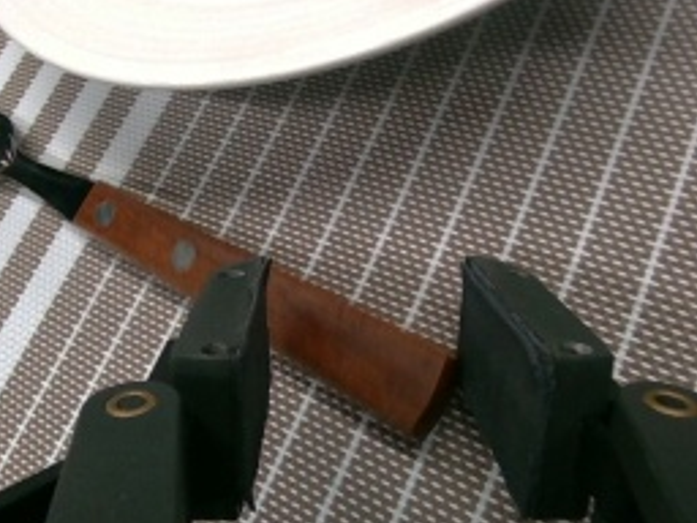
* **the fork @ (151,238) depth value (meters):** 0.140
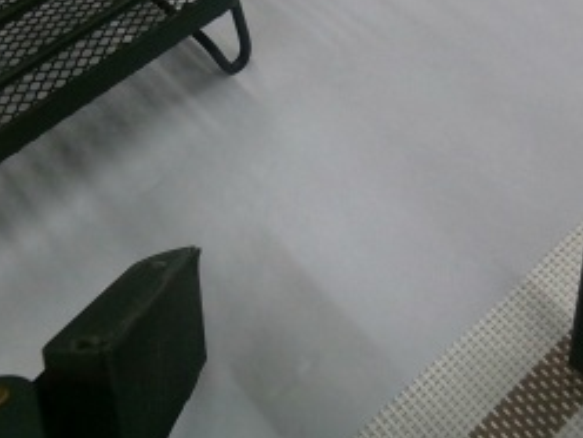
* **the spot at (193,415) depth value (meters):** 0.108
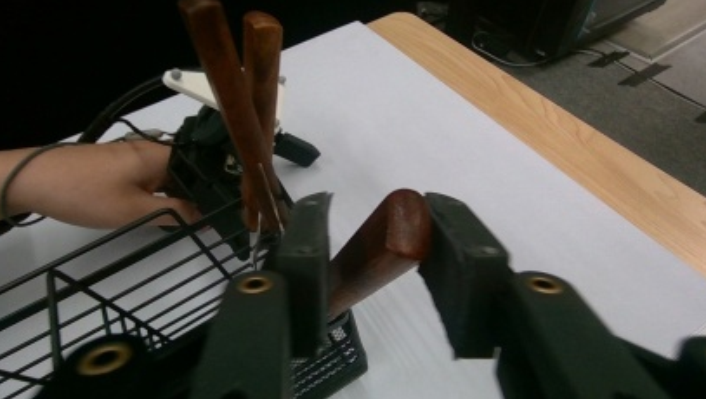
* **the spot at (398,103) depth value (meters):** 0.412
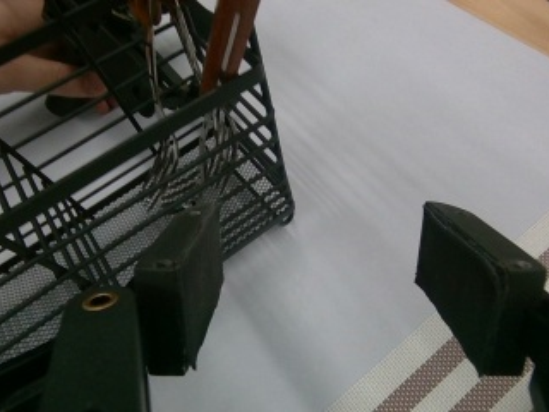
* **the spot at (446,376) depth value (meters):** 0.184
